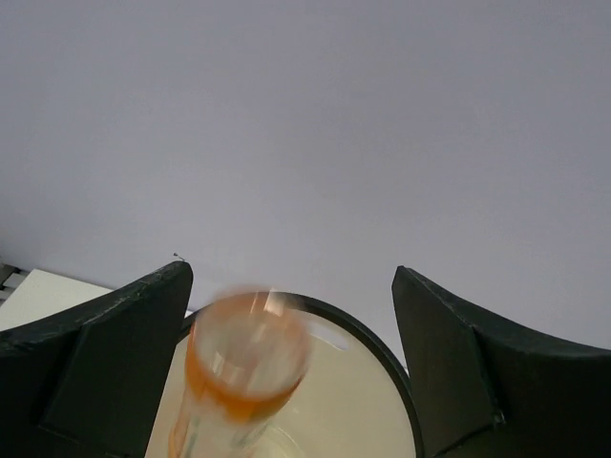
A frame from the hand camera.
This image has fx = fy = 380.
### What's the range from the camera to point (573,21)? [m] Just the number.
0.222

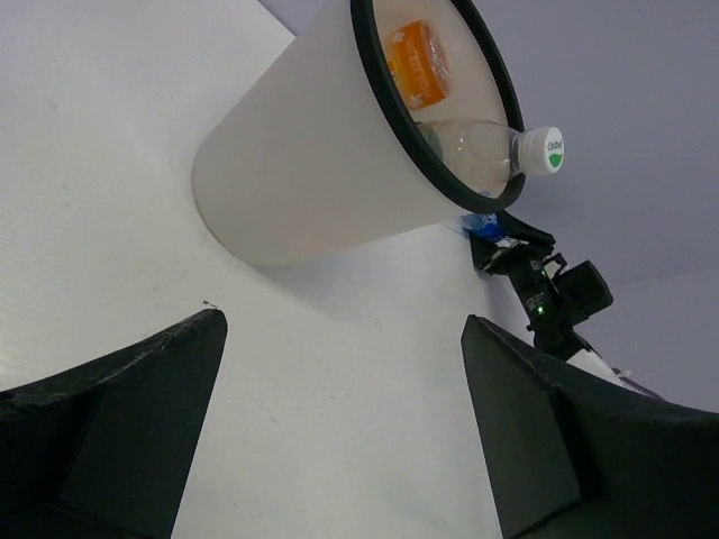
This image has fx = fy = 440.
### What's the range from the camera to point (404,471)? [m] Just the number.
0.531

